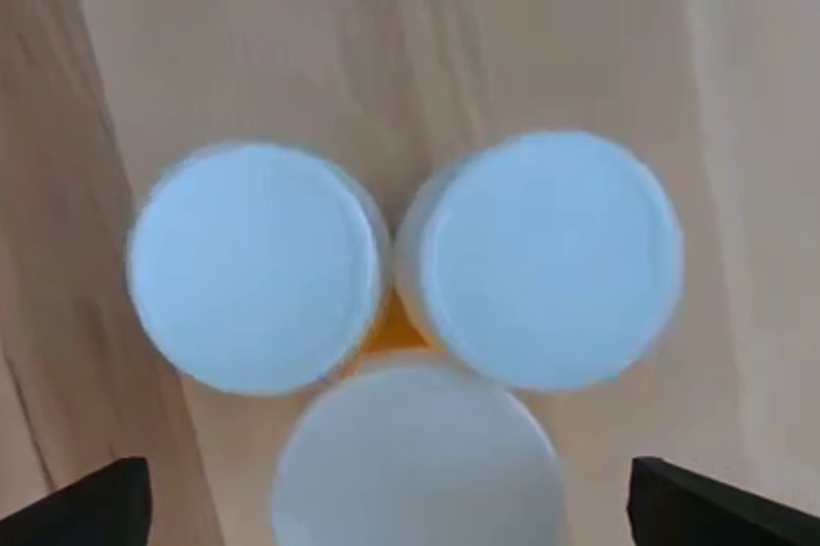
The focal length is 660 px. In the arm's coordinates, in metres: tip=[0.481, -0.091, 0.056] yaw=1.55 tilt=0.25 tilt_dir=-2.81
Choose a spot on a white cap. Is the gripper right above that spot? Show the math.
White cap: at (258, 242)
Spot straight below the gripper: (399, 480)
Gap right in the image ≈ -0.020 m
Gap up in the image ≈ 0.039 m
Image right, in the arm's axes = (cos(yaw), sin(yaw)) = (cos(1.55), sin(1.55)) = (0.021, 1.000)
Image up, in the arm's axes = (-sin(yaw), cos(yaw)) = (-1.000, 0.021)
Move = gap right × image right + gap up × image up = -0.020 × (0.021, 1.000) + 0.039 × (-1.000, 0.021) = (-0.039, -0.019) m
Goal = tip + move = (0.481, -0.091) + (-0.039, -0.019) = (0.442, -0.110) m
Distance to move = √((-0.039)² + (-0.019)²) = 0.043 m
Lined up (within 0.02 m)? 0.043 ≥ 0.02, so no
